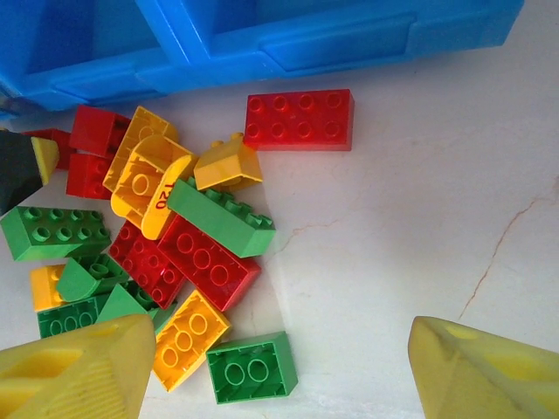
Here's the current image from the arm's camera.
How wide is the red eight-stud brick @ <300, 120> where the fingers would close on it? (Unit: centimeters) No need to be exact.
=> 3 centimeters
camera to the small green four-stud brick @ <251, 368> distance pls
[1] 13 centimeters [2] 8 centimeters [3] 31 centimeters [4] 20 centimeters
=> 4
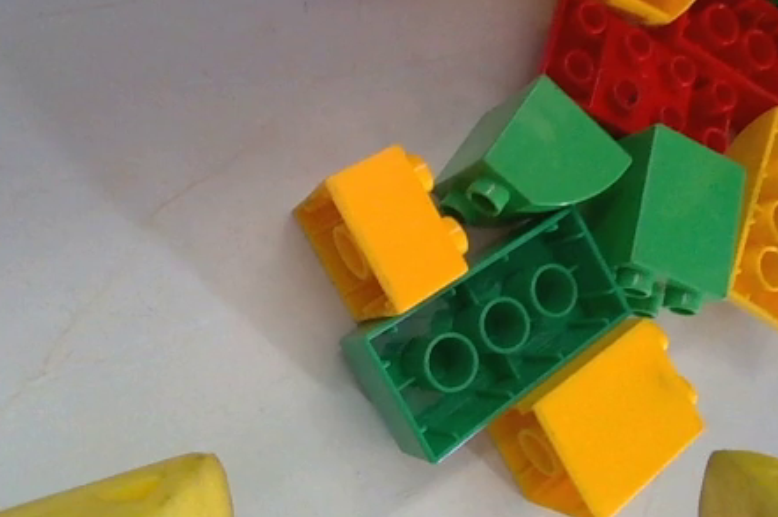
How wide is the orange brick @ <602, 419> where the fingers would close on it?
[1] 3 centimeters [2] 6 centimeters
=> 1
camera to the upturned green brick @ <488, 331> distance pls
[1] 9 centimeters [2] 17 centimeters
=> 2
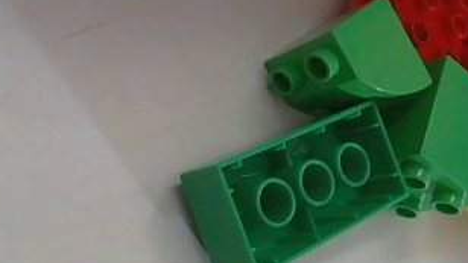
How wide is the long green brick where the fingers would close on it? (Unit: centimeters) No need to be exact.
=> 3 centimeters
camera to the long green brick distance pls
[1] 28 centimeters [2] 16 centimeters [3] 9 centimeters
=> 2
